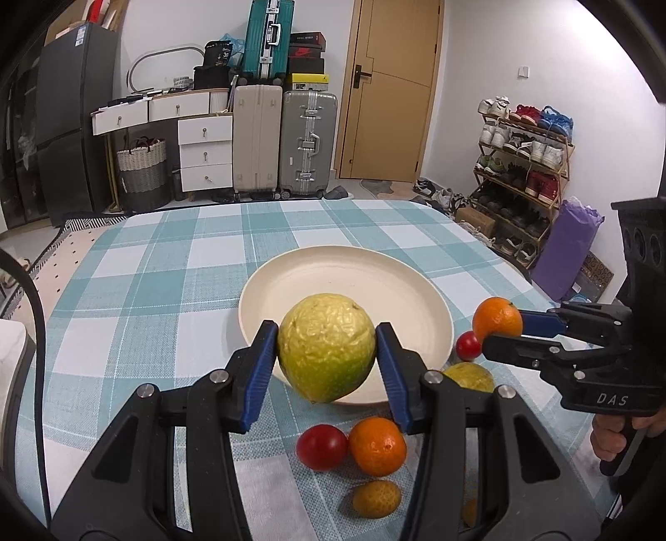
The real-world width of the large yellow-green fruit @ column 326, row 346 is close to 4.5 centimetres.
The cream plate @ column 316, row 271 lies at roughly 29.1 centimetres from the camera.
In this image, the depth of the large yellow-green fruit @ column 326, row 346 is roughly 9.6 centimetres.
